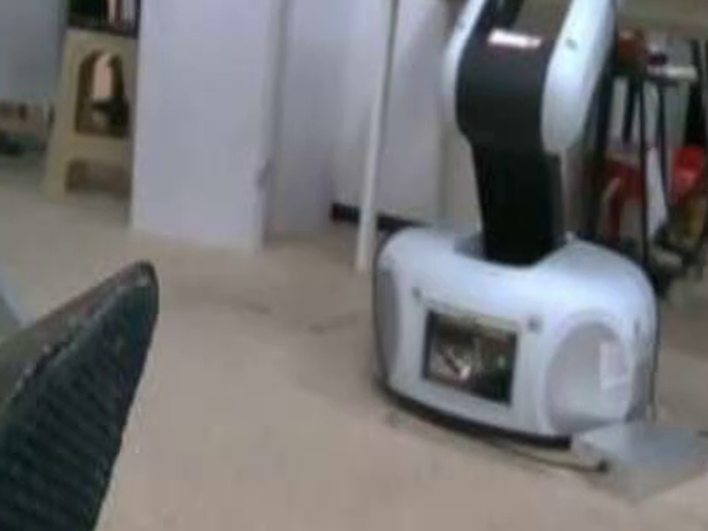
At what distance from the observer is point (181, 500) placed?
3.215 ft

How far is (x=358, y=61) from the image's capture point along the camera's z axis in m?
2.305

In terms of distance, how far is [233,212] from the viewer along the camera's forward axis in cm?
200.9

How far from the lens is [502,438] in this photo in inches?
47.32

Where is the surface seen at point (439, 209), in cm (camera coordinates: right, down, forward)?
(23.6, -11.4, 227.2)

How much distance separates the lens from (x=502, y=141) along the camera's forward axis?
1224 mm

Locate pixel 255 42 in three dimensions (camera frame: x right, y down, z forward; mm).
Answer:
(-209, -371, 1925)

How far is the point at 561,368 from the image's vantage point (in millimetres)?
1219

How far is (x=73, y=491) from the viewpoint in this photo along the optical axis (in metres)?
0.100

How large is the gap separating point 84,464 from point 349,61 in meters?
2.244

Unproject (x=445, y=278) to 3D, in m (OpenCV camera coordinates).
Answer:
(0.139, 0.014, 1.261)

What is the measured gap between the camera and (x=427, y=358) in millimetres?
1284

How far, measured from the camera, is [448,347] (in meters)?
1.266

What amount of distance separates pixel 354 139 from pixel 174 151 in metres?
0.535
